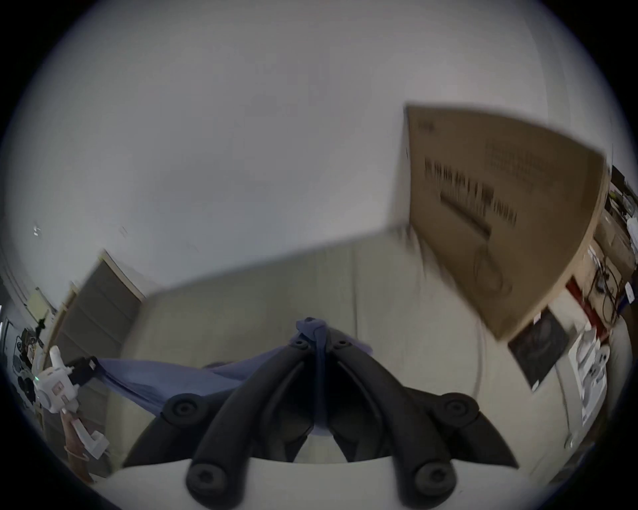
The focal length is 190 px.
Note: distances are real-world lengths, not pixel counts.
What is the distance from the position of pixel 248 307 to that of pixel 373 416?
1.883 feet

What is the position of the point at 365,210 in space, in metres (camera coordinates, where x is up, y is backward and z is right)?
(0.169, -0.675, 0.171)

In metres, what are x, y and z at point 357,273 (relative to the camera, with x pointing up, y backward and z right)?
(-0.056, -0.573, 0.119)

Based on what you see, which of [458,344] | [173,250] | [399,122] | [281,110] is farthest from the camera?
[173,250]

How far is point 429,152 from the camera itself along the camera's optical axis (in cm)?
44.2

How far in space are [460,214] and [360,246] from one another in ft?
1.167

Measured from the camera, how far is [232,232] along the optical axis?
2.140ft

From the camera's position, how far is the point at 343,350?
0.083 m

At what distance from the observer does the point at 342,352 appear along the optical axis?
0.081m

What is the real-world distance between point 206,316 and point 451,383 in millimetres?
734

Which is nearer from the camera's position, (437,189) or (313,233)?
(437,189)

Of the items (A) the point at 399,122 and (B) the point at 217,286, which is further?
(B) the point at 217,286

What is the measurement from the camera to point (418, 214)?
63.5cm

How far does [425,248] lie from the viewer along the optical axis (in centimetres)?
58.5

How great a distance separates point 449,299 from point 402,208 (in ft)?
1.331

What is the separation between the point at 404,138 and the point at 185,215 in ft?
2.677

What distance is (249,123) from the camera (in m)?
0.433

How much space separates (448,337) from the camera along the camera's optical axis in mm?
350

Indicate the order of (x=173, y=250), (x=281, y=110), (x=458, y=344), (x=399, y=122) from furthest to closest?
(x=173, y=250)
(x=399, y=122)
(x=281, y=110)
(x=458, y=344)

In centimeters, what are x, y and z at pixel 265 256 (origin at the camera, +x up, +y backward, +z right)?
(-0.3, -74.0, -21.3)

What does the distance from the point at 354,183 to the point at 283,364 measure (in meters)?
0.621

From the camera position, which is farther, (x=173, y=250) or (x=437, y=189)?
(x=173, y=250)

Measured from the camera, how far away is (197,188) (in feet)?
1.717
